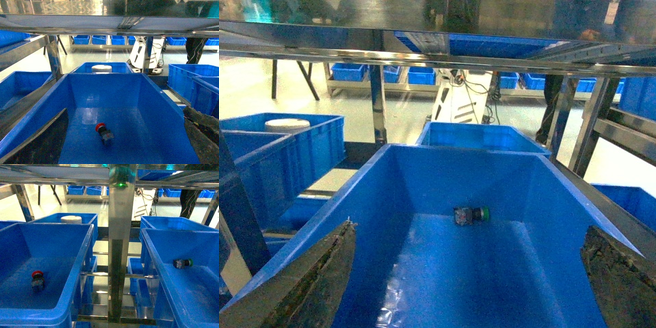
### Along the viewing direction, how far away is the spot at pixel (35, 97)? Use inches.
29.3

### I'm checking: the red button at (103, 132) further than 35 inches from the camera?
no

### Estimate how far the red button at (103, 132) lies from the spot at pixel (98, 70) in the physical scene. Use inches.
21.2

